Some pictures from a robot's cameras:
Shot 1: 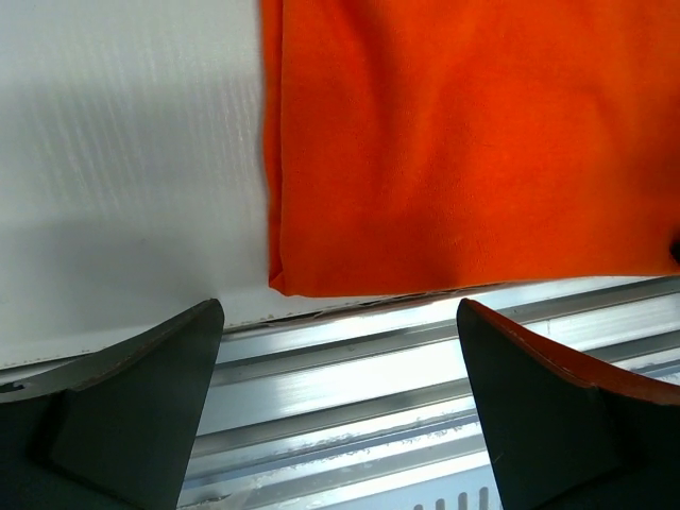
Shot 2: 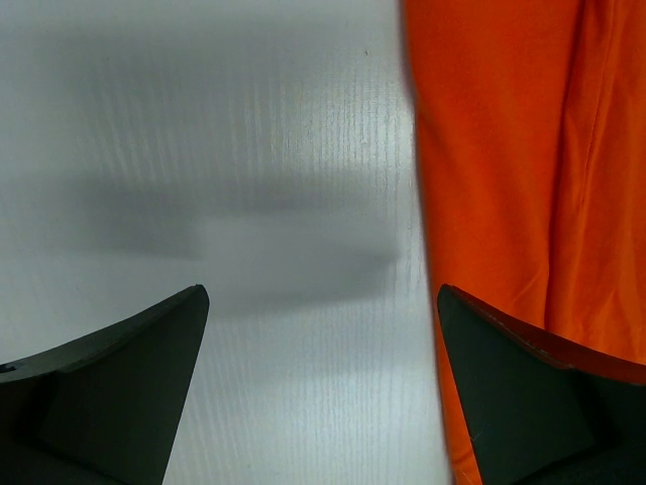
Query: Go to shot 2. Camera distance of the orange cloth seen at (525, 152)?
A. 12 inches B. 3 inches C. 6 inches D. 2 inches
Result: C
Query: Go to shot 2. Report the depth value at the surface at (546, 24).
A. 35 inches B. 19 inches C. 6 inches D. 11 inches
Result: C
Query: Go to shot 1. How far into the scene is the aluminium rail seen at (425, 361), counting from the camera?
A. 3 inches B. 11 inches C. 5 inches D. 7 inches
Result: D
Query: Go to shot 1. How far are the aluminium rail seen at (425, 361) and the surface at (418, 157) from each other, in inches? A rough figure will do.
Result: 3 inches
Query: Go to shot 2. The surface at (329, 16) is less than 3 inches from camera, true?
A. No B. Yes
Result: A
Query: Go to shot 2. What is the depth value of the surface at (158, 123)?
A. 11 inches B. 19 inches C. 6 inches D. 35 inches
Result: C
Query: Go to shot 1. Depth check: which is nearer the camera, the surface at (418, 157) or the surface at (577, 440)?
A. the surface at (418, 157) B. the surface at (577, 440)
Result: B
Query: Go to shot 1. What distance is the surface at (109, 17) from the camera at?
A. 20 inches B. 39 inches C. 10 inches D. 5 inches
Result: D
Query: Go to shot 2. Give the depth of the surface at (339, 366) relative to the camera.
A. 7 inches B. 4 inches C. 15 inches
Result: A
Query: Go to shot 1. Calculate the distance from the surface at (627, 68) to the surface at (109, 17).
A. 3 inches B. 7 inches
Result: B
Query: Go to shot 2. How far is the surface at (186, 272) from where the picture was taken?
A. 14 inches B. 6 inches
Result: B
